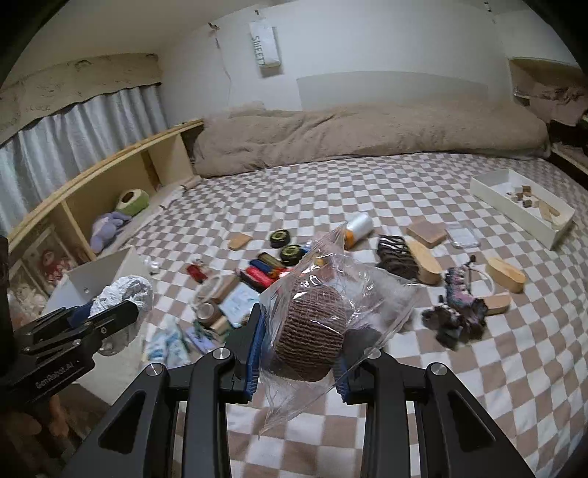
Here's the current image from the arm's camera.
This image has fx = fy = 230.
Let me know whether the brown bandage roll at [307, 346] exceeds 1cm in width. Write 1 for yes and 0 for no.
1

